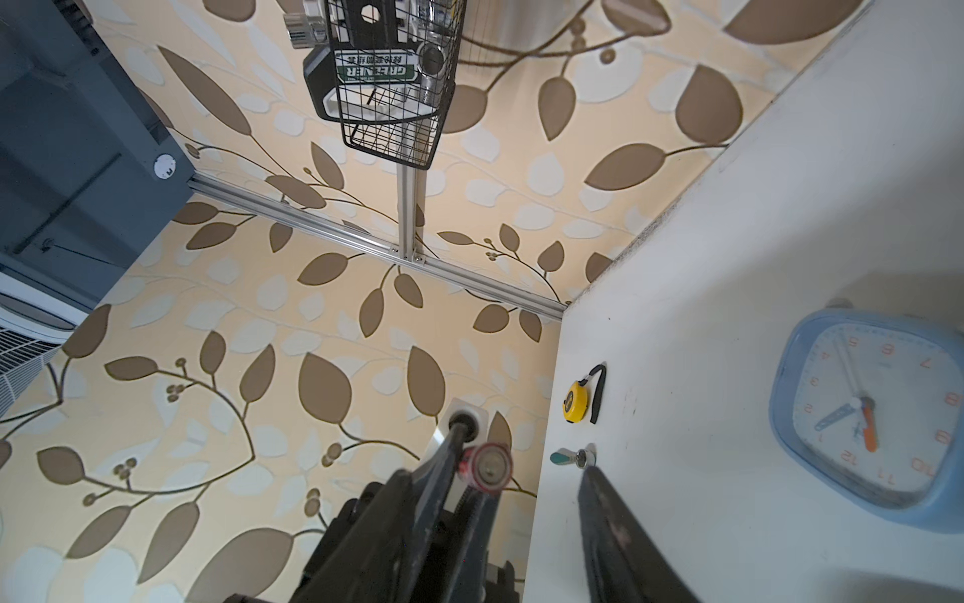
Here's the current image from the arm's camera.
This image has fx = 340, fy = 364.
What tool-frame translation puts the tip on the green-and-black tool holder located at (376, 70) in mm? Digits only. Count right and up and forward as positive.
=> [-106, +121, +293]
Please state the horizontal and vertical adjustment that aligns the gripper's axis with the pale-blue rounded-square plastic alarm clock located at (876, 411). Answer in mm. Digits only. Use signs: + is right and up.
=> [+196, -38]
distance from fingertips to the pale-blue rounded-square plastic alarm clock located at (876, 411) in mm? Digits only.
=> 211
